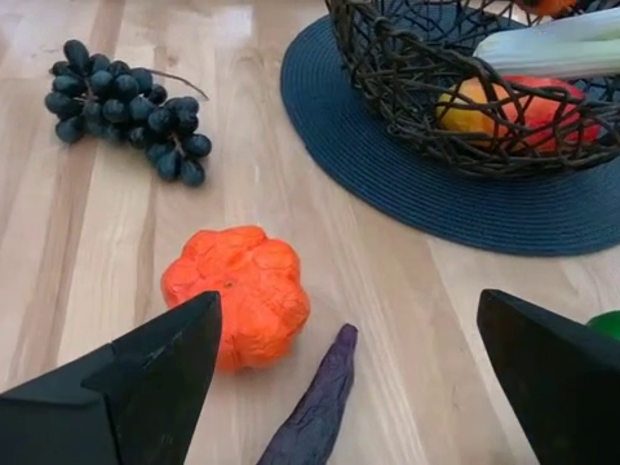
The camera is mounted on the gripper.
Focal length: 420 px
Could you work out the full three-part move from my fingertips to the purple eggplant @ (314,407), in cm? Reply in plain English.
Shift 0.8 centimeters left, 9.5 centimeters down and 6.5 centimeters forward.
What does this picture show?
A gripper's two dark fingers are above a wooden table with an orange pumpkin-like object, a long purple vegetable, a bunch of dark grapes, and a woven basket of produce on a round mat.
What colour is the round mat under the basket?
Dark blue
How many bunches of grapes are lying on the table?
There is one bunch of grapes.
